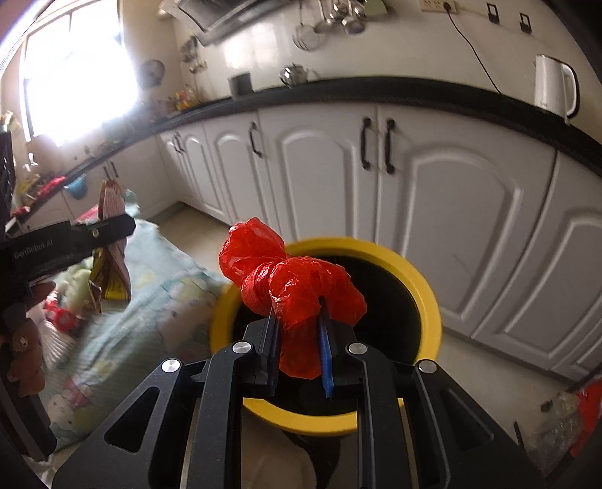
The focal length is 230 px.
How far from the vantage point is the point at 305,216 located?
0.766m

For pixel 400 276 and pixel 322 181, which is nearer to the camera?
pixel 400 276

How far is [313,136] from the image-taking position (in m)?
0.560

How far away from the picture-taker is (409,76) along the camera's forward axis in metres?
0.681

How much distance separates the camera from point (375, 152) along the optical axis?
1.544 ft

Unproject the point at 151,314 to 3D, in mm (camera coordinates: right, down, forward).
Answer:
(-166, 76, 213)

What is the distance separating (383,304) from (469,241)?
0.945 ft

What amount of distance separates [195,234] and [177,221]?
339 millimetres

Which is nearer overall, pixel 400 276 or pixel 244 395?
pixel 244 395

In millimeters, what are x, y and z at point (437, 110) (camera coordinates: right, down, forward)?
(262, -258, 321)

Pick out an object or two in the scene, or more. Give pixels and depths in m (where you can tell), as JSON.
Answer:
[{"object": "crumpled red plastic bag", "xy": [294, 278], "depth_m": 0.117}, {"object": "clear wrapping", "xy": [561, 421]}]

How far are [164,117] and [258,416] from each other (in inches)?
86.01

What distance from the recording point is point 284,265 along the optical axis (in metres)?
0.123

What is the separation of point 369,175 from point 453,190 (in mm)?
206

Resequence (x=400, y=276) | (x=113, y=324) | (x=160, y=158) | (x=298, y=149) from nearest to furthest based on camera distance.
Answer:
(x=113, y=324)
(x=400, y=276)
(x=298, y=149)
(x=160, y=158)

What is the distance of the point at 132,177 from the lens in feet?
4.236

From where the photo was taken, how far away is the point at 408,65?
2.135 feet

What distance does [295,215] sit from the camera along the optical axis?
2.632ft
